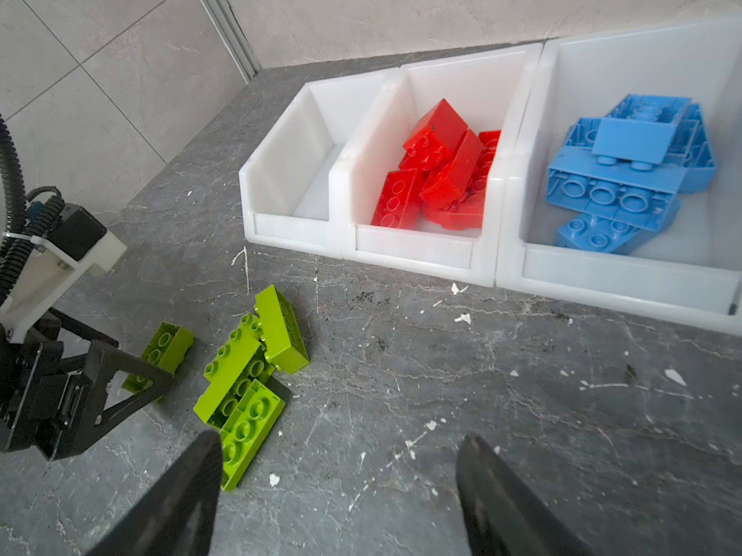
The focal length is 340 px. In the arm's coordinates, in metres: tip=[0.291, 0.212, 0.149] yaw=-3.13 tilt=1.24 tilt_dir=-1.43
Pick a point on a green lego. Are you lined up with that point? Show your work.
Green lego: pixel (247, 426)
Going straight down, the gripper lands at: (428, 516)
Gap right in the image ≈ -0.121 m
Gap up in the image ≈ 0.055 m
Image right, in the arm's axes = (cos(yaw), sin(yaw)) = (cos(-3.13), sin(-3.13)) = (-1.000, -0.012)
Image up, in the arm's axes = (-sin(yaw), cos(yaw)) = (0.012, -1.000)
Move = gap right × image right + gap up × image up = -0.121 × (-1.000, -0.012) + 0.055 × (0.012, -1.000) = (0.122, -0.054) m
New position = tip + move = (0.291, 0.212) + (0.122, -0.054) = (0.413, 0.158) m
Distance to move = √(0.122² + (-0.054)²) = 0.133 m
Lined up (within 0.02 m)? 0.133 ≥ 0.02, so no
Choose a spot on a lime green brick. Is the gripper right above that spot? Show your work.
Lime green brick: pixel (234, 356)
Going straight down, the gripper lands at: (428, 516)
Gap right in the image ≈ -0.129 m
Gap up in the image ≈ 0.099 m
Image right, in the arm's axes = (cos(yaw), sin(yaw)) = (cos(-3.13), sin(-3.13)) = (-1.000, -0.012)
Image up, in the arm's axes = (-sin(yaw), cos(yaw)) = (0.012, -1.000)
Move = gap right × image right + gap up × image up = -0.129 × (-1.000, -0.012) + 0.099 × (0.012, -1.000) = (0.130, -0.097) m
New position = tip + move = (0.291, 0.212) + (0.130, -0.097) = (0.421, 0.115) m
Distance to move = √(0.130² + (-0.097)²) = 0.162 m
Lined up (within 0.02 m)? 0.162 ≥ 0.02, so no
